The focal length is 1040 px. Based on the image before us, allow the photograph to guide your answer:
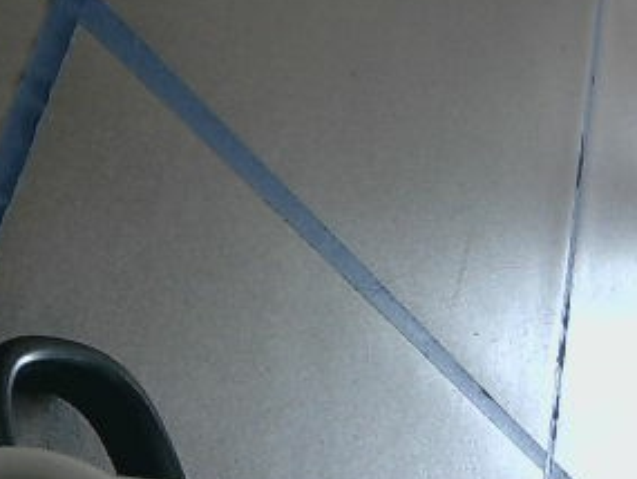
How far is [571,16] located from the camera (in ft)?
2.01

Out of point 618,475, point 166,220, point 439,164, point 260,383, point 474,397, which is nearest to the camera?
point 166,220

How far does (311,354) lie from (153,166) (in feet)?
0.34

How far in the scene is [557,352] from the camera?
57.8cm

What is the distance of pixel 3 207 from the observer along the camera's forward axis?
0.757 ft

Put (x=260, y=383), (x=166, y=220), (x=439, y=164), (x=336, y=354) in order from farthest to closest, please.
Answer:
1. (x=439, y=164)
2. (x=336, y=354)
3. (x=260, y=383)
4. (x=166, y=220)

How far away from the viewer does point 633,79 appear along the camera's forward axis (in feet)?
2.41

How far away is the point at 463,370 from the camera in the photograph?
1.522ft

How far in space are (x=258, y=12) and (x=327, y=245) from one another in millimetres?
85

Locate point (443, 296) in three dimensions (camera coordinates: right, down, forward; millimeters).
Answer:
(52, 24, 446)

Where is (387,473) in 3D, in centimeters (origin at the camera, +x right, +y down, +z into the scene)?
(2.5, 8.7, 39.7)

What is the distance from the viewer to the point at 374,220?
39.2 cm

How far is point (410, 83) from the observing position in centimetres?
42.2

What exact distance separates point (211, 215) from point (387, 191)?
0.383 ft

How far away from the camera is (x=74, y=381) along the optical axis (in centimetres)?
23.3

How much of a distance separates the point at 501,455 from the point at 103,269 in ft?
0.96

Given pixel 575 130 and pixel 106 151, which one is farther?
pixel 575 130

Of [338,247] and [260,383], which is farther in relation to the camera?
[338,247]

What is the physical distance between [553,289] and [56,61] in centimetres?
38.4

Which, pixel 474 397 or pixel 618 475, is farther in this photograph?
pixel 618 475

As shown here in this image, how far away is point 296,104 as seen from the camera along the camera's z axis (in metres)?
0.34

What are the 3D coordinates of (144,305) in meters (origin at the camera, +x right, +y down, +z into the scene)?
(-0.046, 0.018, 0.274)

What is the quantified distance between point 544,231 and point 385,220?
0.19 meters
